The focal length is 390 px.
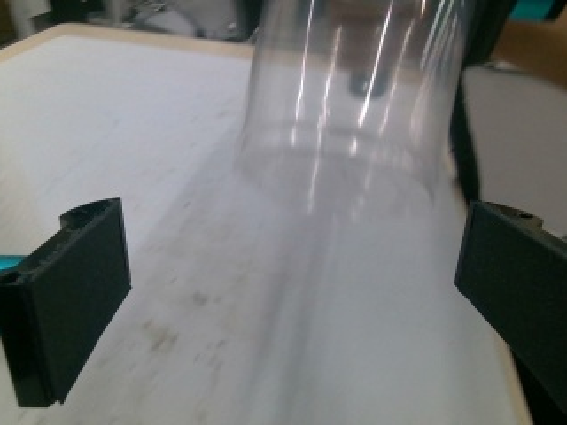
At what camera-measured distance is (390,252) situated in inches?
10.53

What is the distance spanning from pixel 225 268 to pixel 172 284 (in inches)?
1.32

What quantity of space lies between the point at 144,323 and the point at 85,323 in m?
0.135

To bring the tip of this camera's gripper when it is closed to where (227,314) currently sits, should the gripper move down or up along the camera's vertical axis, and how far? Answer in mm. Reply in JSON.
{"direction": "down", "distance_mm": 49}

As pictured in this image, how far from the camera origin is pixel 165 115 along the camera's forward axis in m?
0.376

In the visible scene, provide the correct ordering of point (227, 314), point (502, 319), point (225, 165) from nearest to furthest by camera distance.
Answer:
point (502, 319) → point (227, 314) → point (225, 165)

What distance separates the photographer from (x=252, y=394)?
0.588ft

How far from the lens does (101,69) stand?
44.5cm

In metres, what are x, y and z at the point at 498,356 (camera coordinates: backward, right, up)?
(-0.214, 0.115, -0.078)

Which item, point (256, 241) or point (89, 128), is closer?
point (256, 241)

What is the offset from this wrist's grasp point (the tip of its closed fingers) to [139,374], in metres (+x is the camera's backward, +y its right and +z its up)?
(-0.065, -0.071, -0.070)

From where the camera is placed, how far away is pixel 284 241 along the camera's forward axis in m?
0.262

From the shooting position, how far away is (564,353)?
0.237 feet

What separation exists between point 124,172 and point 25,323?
0.258 metres

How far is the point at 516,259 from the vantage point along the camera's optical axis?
8.4 centimetres

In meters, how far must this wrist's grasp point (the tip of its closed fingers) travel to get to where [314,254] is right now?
0.145

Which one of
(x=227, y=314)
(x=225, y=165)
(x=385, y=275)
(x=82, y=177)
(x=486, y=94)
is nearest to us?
(x=227, y=314)

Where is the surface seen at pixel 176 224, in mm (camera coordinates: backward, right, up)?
(-261, -74, -8)

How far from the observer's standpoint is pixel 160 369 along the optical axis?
0.182 m

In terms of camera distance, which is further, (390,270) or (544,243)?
(390,270)

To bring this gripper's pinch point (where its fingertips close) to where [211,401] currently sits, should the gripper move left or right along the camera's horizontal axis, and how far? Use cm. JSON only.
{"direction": "left", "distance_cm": 3.5}

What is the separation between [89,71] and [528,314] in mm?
491

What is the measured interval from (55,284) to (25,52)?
0.543 meters

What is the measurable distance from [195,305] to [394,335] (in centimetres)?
11.1

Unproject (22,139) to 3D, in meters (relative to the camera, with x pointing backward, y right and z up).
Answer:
(-0.317, -0.227, 0.064)

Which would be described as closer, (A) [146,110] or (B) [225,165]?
(B) [225,165]

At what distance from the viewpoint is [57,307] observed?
6.6 centimetres
